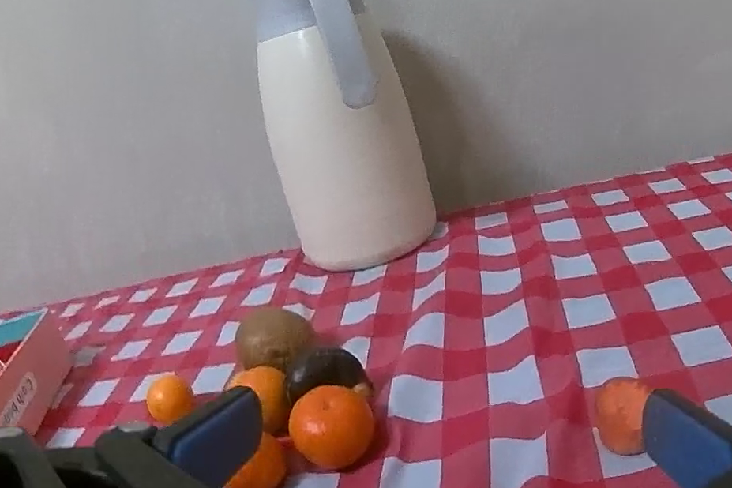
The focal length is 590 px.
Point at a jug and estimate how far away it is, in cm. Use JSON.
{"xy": [348, 158], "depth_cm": 45.7}
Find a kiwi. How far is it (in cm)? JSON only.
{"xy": [273, 336], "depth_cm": 34.0}
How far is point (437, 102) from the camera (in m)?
0.570
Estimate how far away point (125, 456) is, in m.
0.075
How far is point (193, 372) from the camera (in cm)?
39.2
